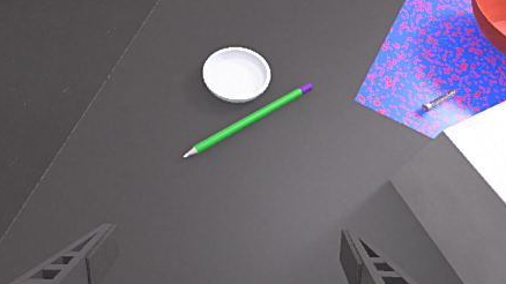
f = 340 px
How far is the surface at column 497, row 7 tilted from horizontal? 35 degrees
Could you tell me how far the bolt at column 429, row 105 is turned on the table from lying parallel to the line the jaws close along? 33 degrees
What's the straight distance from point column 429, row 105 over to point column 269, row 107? 6.5 inches
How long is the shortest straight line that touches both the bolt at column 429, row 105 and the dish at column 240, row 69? 6.3 inches
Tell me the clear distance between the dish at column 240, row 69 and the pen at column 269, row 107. 0.5 inches
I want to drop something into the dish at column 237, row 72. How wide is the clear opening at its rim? 2.4 inches
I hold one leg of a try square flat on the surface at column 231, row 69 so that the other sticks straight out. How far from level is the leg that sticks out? 90 degrees
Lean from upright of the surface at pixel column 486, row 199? 0 degrees
